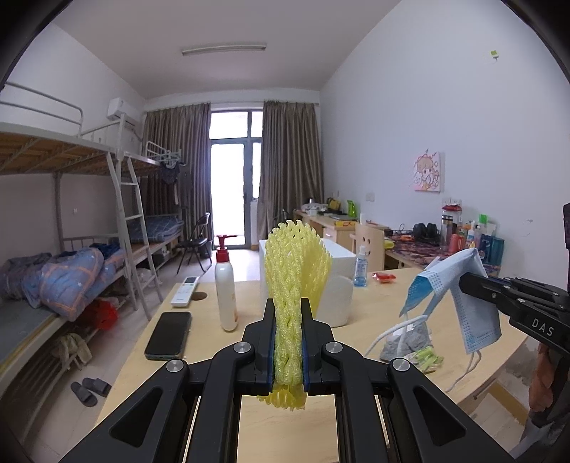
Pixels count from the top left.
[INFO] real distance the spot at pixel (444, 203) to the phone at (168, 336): 5 ft
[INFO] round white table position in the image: no round white table in this image
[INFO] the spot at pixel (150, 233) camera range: 9 ft
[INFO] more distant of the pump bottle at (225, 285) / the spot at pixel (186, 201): the spot at pixel (186, 201)
